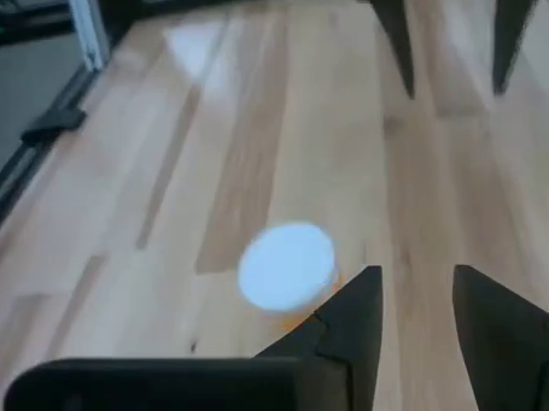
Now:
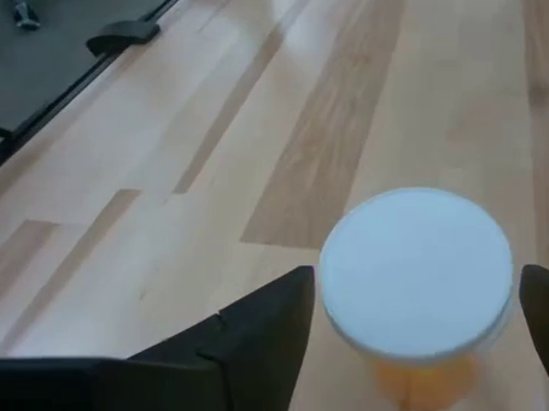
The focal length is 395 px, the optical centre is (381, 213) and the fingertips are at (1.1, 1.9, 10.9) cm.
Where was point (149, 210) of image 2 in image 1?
[119, 267]
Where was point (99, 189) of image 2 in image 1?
[73, 259]
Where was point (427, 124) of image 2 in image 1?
[314, 163]
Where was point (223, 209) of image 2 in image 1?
[177, 254]
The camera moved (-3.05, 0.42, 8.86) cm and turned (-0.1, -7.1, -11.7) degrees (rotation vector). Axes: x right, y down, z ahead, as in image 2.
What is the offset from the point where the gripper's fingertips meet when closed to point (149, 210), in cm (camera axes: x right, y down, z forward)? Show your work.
Same point in image 1: (119, 267)
Lens distortion: small
Without the rotation = (119, 267) rotated by (0.1, 7.1, 11.7) degrees = (179, 217)
Disparity in x = 179 - 149 = 30 px
Pixels from centre = 179 - 381 = -202 px
Depth = (focal length * move right - pixels from centre * move ahead) / disparity = (395 * (-3.05) - (-202) * 8.86) / 30 = (-1204.75 - (-1789.72)) / 30 = 584.97 / 30 = 19.5 cm
Right of the camera = (x - centre x) * depth / focal length = (149 - 381) * 19.5 / 395 = -11.5 cm
Down from the camera = (y - centre y) * depth / focal length = (210 - 213) * 19.5 / 395 = -0.1 cm
From the fingertips = (right, down, depth) - fingertips = (-11.5, -0.1, 19.5) - (1.1, 1.9, 10.9) = (-12.6, -2.0, 8.6) cm
Between the fingers? no
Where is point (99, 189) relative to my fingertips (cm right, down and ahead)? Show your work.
Same point in image 1: (73, 259)
Lens distortion: small
Without the rotation = (73, 259) rotated by (0.1, 7.1, 11.7) degrees = (142, 201)
Disparity in x = 142 - 99 = 43 px
Pixels from centre = 142 - 381 = -239 px
Depth = (focal length * move right - pixels from centre * move ahead) / disparity = (395 * (-3.05) - (-239) * 8.86) / 43 = (-1204.75 - (-2117.54)) / 43 = 912.79 / 43 = 21.2 cm
Right of the camera: about -15.4 cm
Down from the camera: about -1.3 cm
From the fingertips = (right, down, depth) - fingertips = (-15.4, -1.3, 21.2) - (1.1, 1.9, 10.9) = (-16.5, -3.2, 10.3) cm
Between the fingers? no
